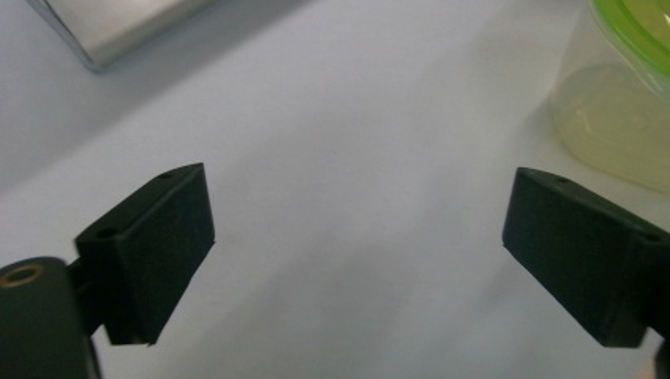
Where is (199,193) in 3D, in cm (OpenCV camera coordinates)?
(-3.6, 0.1, 9.2)

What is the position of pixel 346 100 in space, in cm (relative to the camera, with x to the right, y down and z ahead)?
(0.7, -4.3, 16.5)

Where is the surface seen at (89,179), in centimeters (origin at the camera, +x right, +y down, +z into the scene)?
(-11.0, -0.4, 15.3)

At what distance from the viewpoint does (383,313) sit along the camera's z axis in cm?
12.0

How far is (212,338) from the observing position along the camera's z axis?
4.70 inches

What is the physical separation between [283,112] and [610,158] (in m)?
0.144

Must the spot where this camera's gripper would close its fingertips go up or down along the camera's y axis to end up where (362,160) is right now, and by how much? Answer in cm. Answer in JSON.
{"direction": "up", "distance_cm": 1.9}

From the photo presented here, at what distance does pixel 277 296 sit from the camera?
125 mm

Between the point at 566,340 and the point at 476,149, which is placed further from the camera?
the point at 476,149

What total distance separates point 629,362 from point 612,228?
0.183ft

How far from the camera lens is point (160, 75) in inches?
7.06

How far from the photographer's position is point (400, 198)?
0.140 metres

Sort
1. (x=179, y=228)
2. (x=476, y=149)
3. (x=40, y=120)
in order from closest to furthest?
(x=179, y=228), (x=476, y=149), (x=40, y=120)

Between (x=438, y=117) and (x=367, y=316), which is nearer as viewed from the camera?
(x=367, y=316)

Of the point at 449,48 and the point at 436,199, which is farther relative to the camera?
the point at 449,48

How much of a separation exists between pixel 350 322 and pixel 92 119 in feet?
0.518

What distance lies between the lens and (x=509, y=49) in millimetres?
173

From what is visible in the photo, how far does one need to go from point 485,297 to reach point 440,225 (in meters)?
0.030

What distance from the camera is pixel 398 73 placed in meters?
0.170

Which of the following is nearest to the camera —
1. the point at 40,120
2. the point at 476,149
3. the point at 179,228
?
the point at 179,228

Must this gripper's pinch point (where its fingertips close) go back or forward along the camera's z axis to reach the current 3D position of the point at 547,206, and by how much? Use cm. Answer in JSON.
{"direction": "back", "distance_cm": 3.0}

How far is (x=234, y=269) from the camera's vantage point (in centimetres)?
13.1

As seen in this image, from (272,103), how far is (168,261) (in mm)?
107

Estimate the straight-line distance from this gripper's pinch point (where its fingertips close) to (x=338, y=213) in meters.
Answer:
0.028

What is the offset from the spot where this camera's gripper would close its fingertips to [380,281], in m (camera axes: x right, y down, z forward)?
(0.006, 0.027, 0.013)

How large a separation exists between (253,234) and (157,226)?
64 mm

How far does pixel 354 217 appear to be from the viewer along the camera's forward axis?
0.451ft
